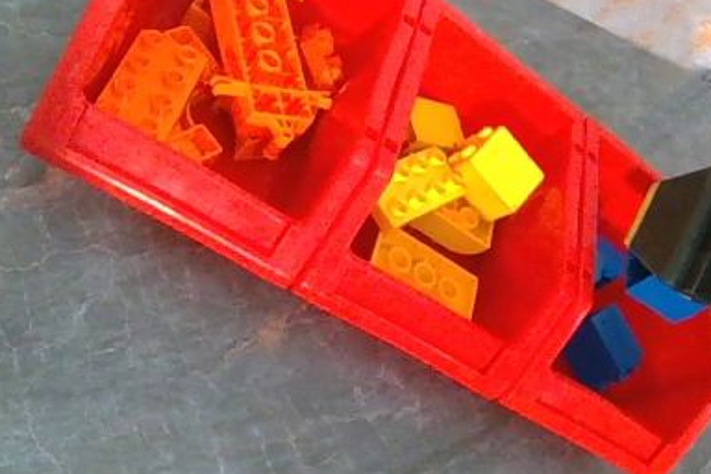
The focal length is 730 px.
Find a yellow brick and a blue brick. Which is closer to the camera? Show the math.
Yellow brick: at (404, 256), depth ≈ 37.4 cm
Blue brick: at (606, 354), depth ≈ 43.0 cm
Depths: 37.4 < 43.0
Answer: yellow brick
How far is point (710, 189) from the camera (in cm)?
32.9
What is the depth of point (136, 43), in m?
0.324
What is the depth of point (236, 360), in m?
0.322
